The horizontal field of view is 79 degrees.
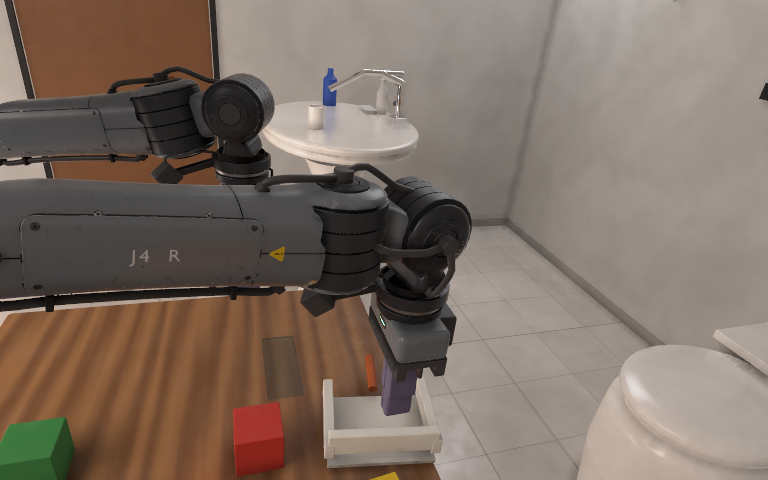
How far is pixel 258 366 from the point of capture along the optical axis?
842mm

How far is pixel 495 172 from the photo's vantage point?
3347 mm

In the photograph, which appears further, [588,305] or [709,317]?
[588,305]

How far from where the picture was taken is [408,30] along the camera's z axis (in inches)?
107.50

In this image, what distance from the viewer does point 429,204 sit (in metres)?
0.367

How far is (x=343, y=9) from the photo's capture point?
8.464ft

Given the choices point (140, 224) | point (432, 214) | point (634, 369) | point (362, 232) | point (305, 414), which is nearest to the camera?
point (140, 224)

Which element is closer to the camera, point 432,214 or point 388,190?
point 432,214

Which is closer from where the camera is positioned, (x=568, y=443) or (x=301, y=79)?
(x=568, y=443)

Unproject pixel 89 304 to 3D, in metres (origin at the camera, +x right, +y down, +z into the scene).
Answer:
(-1.412, 0.309, 2.239)

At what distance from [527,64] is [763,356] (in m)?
2.212

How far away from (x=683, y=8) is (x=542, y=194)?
1.300m

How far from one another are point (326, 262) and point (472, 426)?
165.0cm

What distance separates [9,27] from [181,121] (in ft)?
7.987

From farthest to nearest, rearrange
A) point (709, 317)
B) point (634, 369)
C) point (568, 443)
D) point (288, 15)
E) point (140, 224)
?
1. point (288, 15)
2. point (709, 317)
3. point (568, 443)
4. point (634, 369)
5. point (140, 224)

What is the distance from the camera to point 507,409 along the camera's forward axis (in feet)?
6.179

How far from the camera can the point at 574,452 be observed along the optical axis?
172.3cm

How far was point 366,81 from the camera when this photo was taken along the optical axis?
9.164ft

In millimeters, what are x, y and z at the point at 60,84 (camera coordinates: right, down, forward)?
(-1632, -784, 2355)

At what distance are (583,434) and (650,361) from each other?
21.15 inches

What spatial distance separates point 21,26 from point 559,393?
2.981 metres

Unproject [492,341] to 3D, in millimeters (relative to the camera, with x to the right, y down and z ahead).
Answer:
(528, 494, 2272)

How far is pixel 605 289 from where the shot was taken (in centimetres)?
263.6
